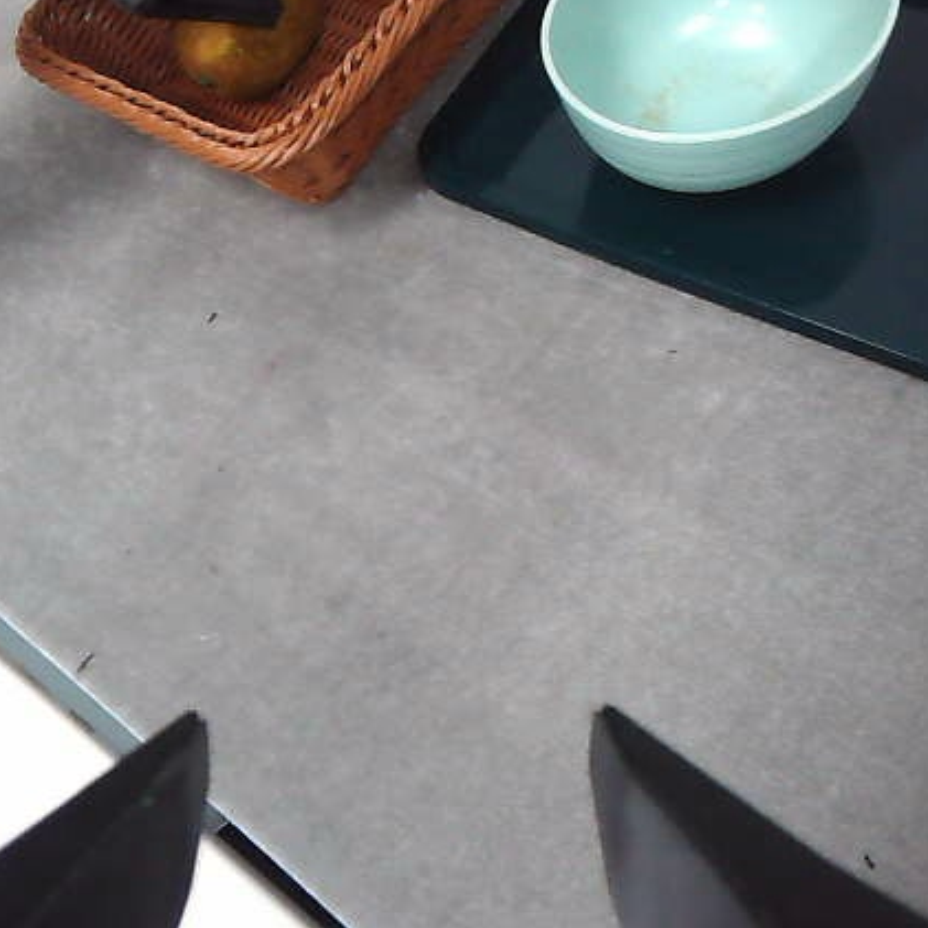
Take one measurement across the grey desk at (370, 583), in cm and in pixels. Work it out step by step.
Actual span ≈ 25.7 cm
Edge pixels: (268, 846), (509, 227)
Span in pixels = √((509 − 268)² + (846 − 227)²) = 664 px
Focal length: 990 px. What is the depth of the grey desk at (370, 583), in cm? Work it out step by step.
Distance = focal length × actual span ÷ span in pixels = 990 × 25.7 ÷ 664 = 38.3 cm
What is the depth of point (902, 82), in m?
0.380
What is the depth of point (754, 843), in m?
0.088
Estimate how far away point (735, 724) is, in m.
0.304
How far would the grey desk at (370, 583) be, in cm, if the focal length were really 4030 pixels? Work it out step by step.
Distance = focal length × actual span ÷ span in pixels = 4030 × 25.7 ÷ 664 = 156.0 cm
